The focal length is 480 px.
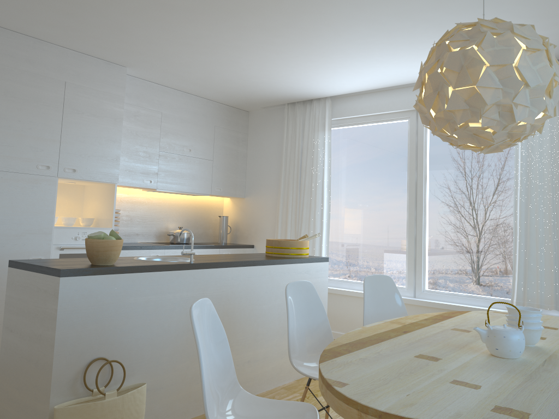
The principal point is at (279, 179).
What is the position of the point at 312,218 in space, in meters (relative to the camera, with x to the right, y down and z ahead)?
(0.38, 0.45, 5.50)

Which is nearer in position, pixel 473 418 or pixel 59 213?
pixel 473 418

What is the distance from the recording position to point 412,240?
4.90m

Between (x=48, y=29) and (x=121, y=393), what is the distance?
2869mm

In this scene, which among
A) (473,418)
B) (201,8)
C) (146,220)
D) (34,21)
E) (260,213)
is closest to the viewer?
(473,418)

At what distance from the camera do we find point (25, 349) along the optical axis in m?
2.52

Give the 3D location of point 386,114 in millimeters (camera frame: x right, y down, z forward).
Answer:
(1159, -700, 5222)

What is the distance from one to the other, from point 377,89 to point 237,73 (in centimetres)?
154

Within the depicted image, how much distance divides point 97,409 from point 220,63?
312 centimetres

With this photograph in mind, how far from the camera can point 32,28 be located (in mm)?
3874

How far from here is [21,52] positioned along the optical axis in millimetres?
3991

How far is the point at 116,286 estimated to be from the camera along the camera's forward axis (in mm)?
2605

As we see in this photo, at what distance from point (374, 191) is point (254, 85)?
1738mm

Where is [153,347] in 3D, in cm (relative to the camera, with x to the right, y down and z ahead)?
(-72, 97, 278)

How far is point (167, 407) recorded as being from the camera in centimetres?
285

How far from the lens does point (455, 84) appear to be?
2083 millimetres

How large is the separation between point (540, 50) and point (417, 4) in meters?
1.32

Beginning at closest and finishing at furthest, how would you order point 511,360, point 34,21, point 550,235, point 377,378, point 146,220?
point 377,378, point 511,360, point 34,21, point 550,235, point 146,220

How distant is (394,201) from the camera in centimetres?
510

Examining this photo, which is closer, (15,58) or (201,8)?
(201,8)

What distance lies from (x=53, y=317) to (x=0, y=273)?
1.82 m

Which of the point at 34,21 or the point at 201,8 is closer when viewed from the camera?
the point at 201,8

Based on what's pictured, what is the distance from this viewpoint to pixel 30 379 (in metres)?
2.45
